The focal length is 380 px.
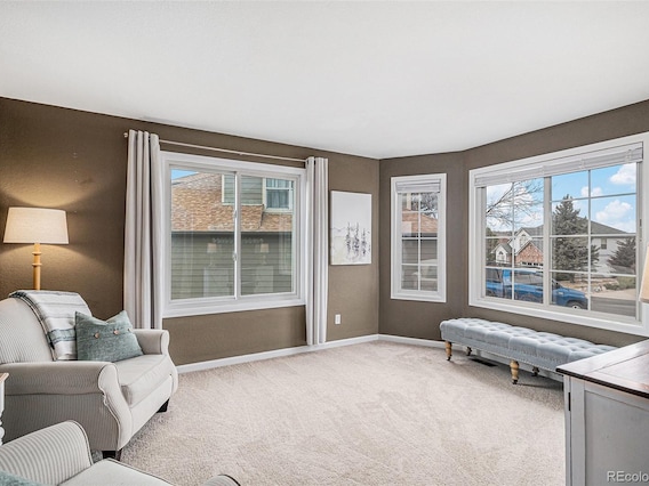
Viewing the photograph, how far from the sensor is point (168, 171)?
3.79 metres

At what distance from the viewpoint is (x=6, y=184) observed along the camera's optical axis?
10.0 ft

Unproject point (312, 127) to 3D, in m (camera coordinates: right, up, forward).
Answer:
(-0.13, 1.19, 3.85)

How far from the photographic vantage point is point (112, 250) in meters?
3.48

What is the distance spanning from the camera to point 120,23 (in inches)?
79.4

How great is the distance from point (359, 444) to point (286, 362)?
1866 millimetres

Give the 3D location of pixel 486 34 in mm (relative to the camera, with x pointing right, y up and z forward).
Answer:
(906, 1172, 2133)

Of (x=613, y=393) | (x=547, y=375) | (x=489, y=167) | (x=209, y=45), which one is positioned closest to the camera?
(x=613, y=393)

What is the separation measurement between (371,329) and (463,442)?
272 cm

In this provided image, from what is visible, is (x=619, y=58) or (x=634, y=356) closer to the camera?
(x=634, y=356)

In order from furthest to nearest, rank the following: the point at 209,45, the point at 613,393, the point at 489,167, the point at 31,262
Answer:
the point at 489,167
the point at 31,262
the point at 209,45
the point at 613,393

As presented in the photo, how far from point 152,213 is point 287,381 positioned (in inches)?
81.4

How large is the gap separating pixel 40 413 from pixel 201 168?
8.61ft

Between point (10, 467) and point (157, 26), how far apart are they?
2.12 m

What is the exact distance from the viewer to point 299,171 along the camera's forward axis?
4.58 meters

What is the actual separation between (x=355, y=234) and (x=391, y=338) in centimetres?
151

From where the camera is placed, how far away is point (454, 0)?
1833mm

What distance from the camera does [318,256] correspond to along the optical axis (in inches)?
179

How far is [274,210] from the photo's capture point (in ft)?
14.8

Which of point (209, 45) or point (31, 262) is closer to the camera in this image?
point (209, 45)

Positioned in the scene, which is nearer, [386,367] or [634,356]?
[634,356]

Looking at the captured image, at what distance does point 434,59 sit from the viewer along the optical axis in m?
2.42

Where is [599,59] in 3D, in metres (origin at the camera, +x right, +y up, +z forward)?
(1.75, 1.17, 2.44)
